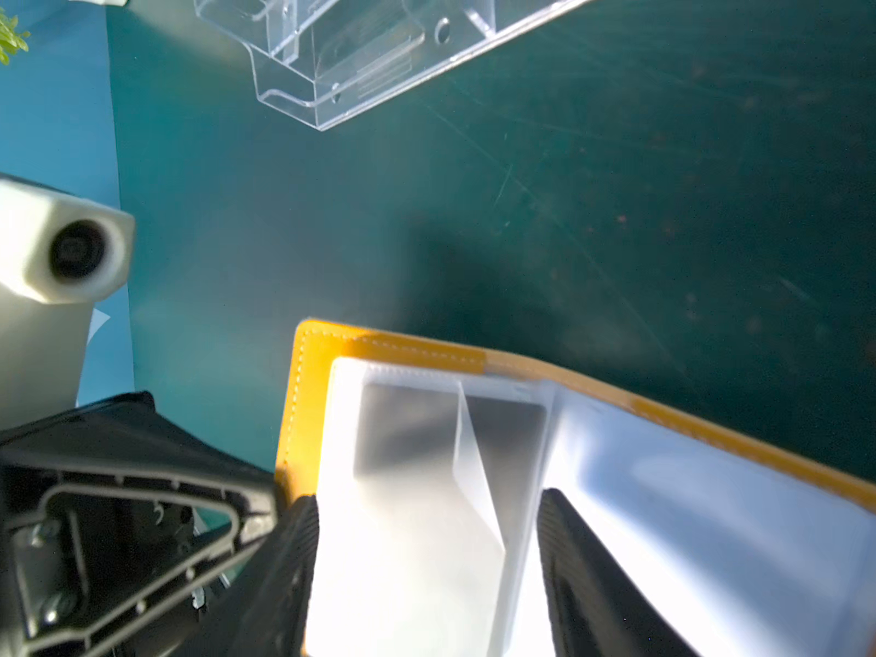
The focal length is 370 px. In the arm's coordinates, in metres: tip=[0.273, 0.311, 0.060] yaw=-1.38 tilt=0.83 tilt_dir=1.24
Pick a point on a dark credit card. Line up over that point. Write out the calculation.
Dark credit card: pixel (404, 433)
Where the gripper would land: (448, 483)
Gap right in the image ~ -0.008 m
Gap up in the image ~ 0.015 m
Image right, in the arm's axes = (cos(yaw), sin(yaw)) = (cos(-1.38), sin(-1.38)) = (0.190, -0.982)
Image up, in the arm's axes = (-sin(yaw), cos(yaw)) = (0.982, 0.190)
Move = gap right * image right + gap up * image up = -0.008 * (0.190, -0.982) + 0.015 * (0.982, 0.190) = (0.013, 0.011) m
New position = tip + move = (0.273, 0.311) + (0.013, 0.011) = (0.286, 0.322) m
Length of the move = sqrt(0.013**2 + 0.011**2) = 0.017 m
Lined up to begin with (within 0.02 m)? 0.017 < 0.02, so yes
